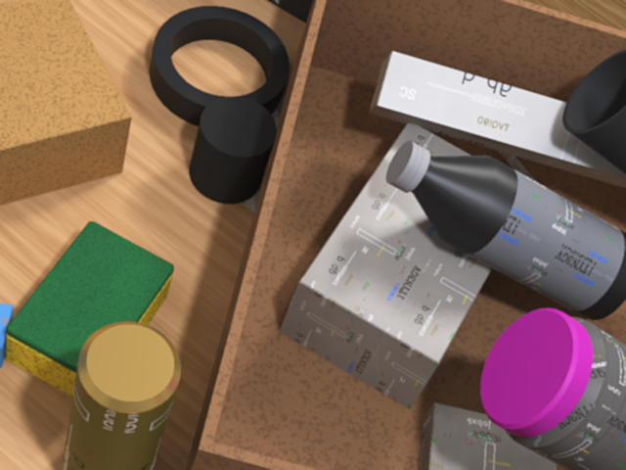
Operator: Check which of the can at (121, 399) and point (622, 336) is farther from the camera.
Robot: The more distant is point (622, 336).
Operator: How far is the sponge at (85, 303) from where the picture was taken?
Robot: Depth: 78.0 cm.
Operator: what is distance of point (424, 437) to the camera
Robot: Around 81.1 cm.
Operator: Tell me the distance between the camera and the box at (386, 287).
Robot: 80.1 cm from the camera.
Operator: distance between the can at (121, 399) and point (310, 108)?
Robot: ~37.2 cm
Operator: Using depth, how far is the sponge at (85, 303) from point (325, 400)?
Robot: Straight line: 16.5 cm.
